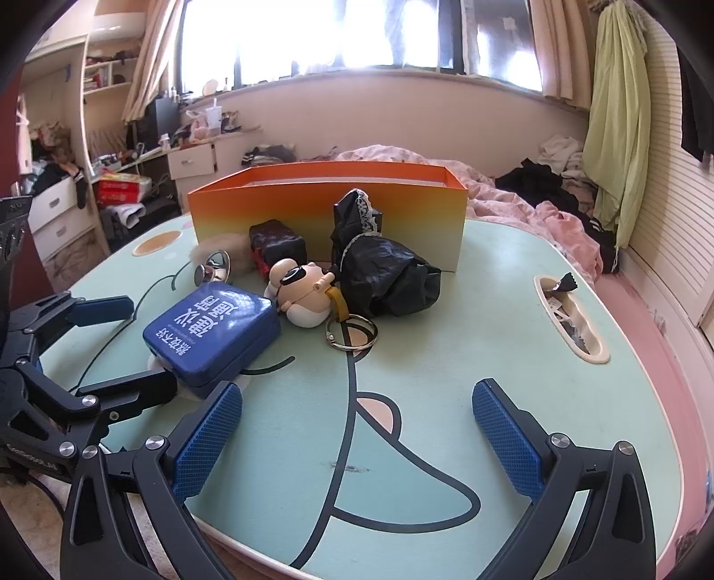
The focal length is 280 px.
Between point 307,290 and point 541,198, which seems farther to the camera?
point 541,198

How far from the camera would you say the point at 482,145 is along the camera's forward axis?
108.0 centimetres

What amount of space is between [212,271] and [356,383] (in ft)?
0.422

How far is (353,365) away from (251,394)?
0.053 metres

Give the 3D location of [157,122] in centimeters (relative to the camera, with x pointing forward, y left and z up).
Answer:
(118.4, 133.8, 121.5)

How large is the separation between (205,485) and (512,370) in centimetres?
15.7

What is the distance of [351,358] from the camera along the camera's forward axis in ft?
0.466

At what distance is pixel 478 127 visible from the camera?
40.84 inches

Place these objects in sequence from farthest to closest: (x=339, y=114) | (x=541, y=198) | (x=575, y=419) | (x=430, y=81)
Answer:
(x=339, y=114)
(x=430, y=81)
(x=541, y=198)
(x=575, y=419)

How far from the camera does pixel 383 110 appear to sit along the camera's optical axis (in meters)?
1.135

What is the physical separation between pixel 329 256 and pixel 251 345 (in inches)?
4.25

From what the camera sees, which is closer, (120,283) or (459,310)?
(459,310)

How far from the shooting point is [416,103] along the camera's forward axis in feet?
3.501

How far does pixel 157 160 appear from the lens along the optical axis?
4.220 ft

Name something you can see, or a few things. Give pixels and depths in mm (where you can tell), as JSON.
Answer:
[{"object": "key ring", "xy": [353, 333]}, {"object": "open orange box", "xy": [326, 205], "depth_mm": 193}, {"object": "blue tin", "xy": [212, 330], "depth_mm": 124}]

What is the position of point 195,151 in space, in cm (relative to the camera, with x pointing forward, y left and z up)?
(109.0, 82.9, 78.3)

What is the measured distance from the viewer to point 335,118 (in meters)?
1.220

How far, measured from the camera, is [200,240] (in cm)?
23.1
